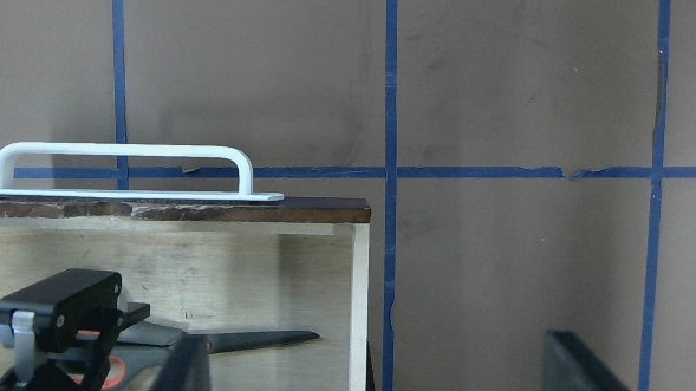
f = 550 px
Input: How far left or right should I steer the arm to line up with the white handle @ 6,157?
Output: left by 8.7 in
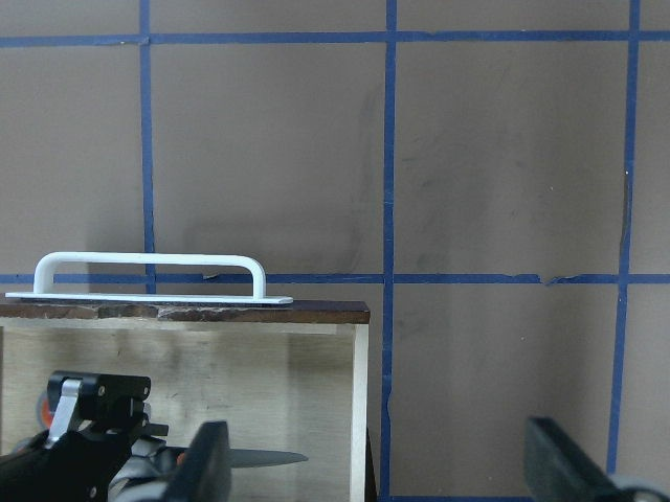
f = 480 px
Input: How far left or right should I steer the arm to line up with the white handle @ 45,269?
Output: left by 8.9 in
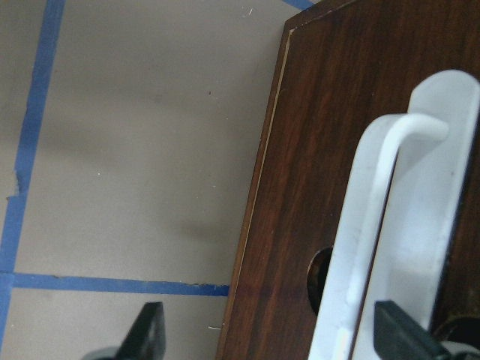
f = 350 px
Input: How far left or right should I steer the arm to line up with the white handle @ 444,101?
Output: right by 2.6 in
